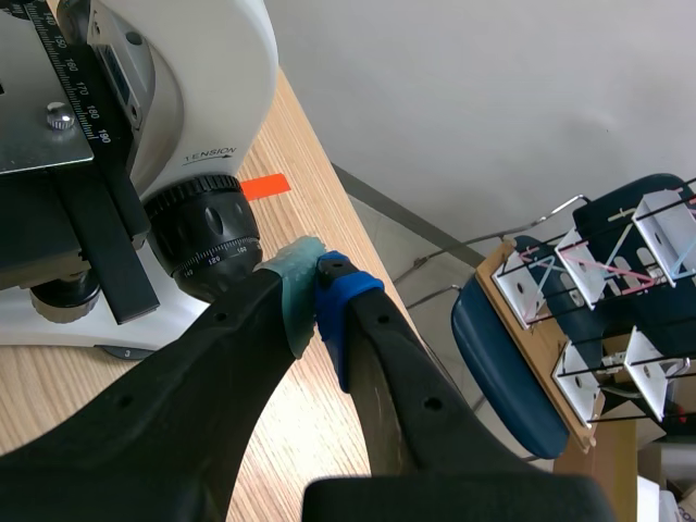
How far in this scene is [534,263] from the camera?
1.033 meters

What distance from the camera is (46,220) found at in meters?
0.133

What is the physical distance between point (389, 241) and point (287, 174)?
108.0 centimetres

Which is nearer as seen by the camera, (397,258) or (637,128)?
(637,128)

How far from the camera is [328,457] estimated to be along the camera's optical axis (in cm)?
35.5

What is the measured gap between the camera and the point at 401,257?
4.923 ft

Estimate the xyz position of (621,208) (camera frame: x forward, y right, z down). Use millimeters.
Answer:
(936, 592, -112)

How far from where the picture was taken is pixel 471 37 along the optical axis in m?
0.931

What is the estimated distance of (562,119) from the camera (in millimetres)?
1071

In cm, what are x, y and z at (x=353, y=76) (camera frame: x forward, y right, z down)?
(106.4, -0.3, -45.7)

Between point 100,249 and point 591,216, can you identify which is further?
point 591,216

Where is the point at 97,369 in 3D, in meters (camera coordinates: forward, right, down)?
(0.284, -0.174, 0.075)

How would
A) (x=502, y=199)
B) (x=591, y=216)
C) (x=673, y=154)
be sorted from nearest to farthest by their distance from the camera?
(x=591, y=216) < (x=673, y=154) < (x=502, y=199)

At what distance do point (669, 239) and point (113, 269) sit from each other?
3.112 feet

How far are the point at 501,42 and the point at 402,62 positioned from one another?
225 millimetres

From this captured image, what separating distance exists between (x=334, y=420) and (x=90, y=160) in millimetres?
295

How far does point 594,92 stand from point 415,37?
444 mm

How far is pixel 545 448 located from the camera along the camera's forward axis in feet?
3.175

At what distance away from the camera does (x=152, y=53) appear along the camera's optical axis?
135 mm

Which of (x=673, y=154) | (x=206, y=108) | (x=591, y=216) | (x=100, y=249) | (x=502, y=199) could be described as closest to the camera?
(x=100, y=249)

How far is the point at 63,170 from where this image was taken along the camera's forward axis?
0.138m

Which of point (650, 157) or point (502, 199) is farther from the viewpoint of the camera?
point (502, 199)

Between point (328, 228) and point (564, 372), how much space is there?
2.834 feet
